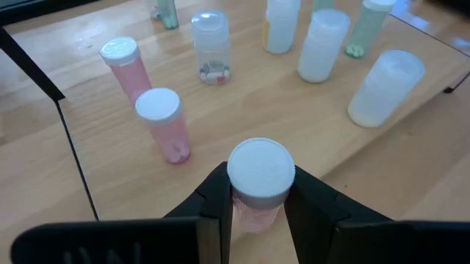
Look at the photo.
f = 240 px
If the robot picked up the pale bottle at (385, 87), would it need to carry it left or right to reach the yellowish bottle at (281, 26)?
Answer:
Left
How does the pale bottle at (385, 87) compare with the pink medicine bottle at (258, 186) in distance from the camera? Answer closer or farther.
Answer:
Farther
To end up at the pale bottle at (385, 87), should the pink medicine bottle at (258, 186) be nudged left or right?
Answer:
Right
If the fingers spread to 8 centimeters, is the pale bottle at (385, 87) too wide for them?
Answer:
No
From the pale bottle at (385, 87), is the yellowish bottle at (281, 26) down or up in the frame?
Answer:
Up
